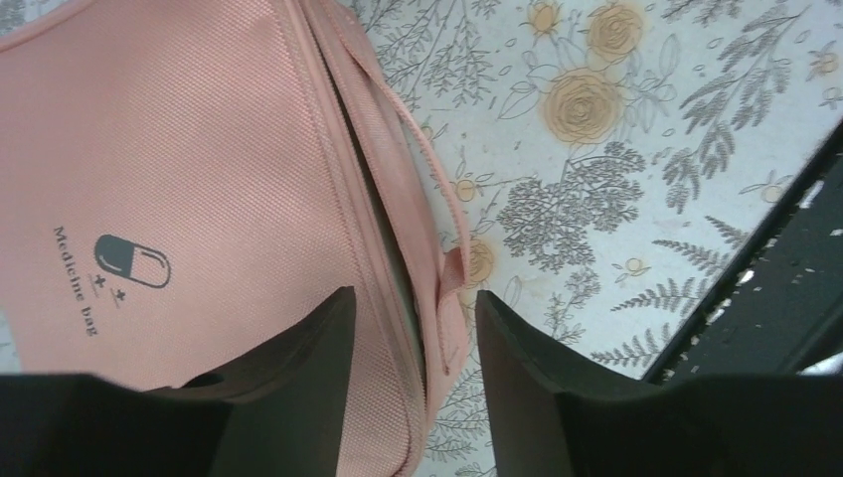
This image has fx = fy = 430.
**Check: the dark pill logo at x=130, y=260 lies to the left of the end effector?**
Yes

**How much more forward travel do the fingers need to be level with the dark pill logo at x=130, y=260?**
3.1 centimeters

